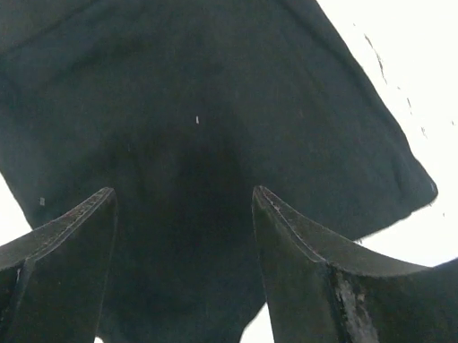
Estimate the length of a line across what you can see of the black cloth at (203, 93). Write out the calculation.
Physical size ~ 18.0 cm
Edges: (22, 206), (326, 17)
Size in pixels = sqrt((326 - 22)**2 + (206 - 17)**2) = 358 px
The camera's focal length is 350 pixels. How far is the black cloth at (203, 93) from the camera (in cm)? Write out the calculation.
Depth = focal length * physical size / size in pixels = 350 * 18.0 / 358 = 17.6 cm
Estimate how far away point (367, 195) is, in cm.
18.8
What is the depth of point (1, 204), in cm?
19.3
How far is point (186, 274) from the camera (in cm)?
18.7
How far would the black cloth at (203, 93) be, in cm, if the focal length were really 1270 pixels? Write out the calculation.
Depth = focal length * physical size / size in pixels = 1270 * 18.0 / 358 = 63.9 cm
